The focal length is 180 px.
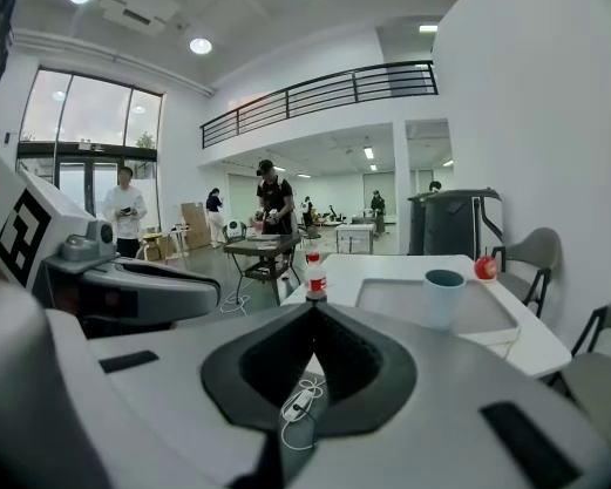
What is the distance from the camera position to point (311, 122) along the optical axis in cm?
303.2

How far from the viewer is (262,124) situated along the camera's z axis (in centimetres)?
363.9

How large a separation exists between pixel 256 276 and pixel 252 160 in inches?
178.72

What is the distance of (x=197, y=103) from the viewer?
4.026m

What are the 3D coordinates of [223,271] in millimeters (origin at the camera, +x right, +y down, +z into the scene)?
(-1465, 507, 3058)

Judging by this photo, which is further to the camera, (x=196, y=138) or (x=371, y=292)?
(x=196, y=138)

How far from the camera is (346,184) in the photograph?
596.5cm

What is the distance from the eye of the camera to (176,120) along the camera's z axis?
11.985 feet

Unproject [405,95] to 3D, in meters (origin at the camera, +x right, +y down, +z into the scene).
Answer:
(1.764, -2.567, 2.188)

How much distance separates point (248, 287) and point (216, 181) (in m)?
4.543

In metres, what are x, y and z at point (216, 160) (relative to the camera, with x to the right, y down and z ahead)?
(-2.553, -2.315, 4.360)

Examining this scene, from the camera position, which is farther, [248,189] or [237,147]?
[248,189]

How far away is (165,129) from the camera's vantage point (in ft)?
11.449

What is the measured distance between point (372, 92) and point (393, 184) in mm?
3789

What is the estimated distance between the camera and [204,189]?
196.17 inches

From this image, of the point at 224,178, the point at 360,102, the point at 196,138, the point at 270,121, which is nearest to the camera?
the point at 360,102

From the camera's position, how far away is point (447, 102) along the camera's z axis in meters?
1.796

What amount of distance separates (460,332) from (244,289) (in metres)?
2.359

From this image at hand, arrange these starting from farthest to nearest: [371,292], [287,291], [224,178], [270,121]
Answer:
1. [224,178]
2. [270,121]
3. [287,291]
4. [371,292]

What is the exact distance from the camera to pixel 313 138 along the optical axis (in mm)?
3424

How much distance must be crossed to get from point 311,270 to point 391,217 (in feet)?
21.029

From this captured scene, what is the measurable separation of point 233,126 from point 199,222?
2943mm

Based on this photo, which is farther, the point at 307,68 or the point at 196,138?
the point at 196,138
